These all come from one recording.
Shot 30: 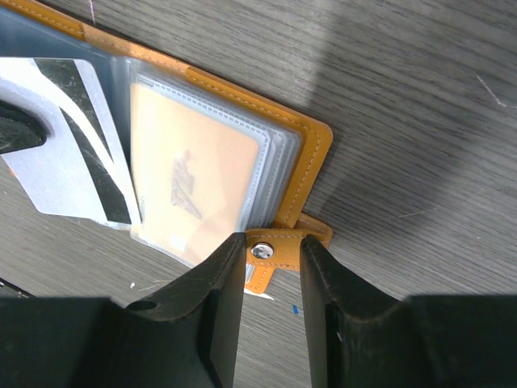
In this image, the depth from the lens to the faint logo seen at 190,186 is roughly 15 cm.
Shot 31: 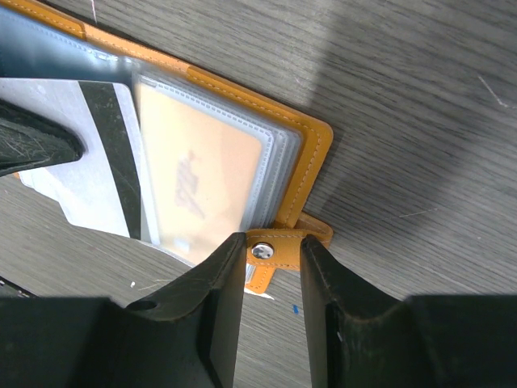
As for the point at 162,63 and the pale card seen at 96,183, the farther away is the pale card seen at 96,183.
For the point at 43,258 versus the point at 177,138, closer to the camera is the point at 177,138.
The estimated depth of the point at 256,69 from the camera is 12 cm.
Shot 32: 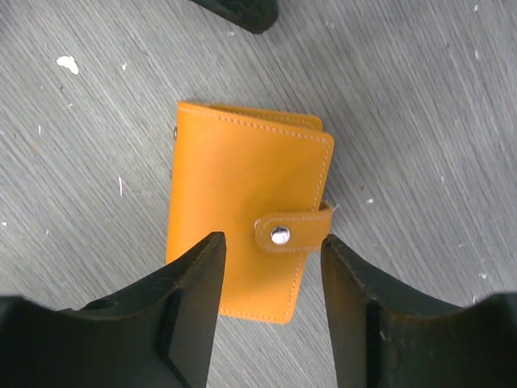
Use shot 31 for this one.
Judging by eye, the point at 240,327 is 22 cm from the camera.
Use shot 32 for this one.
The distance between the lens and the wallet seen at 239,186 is 17 cm.
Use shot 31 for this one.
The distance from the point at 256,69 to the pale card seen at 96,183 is 10 cm.
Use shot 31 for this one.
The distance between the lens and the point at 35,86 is 13 cm.
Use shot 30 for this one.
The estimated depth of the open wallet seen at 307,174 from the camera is 13 cm.
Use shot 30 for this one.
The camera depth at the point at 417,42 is 10 cm.
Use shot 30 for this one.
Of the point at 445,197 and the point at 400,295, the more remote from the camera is the point at 400,295.
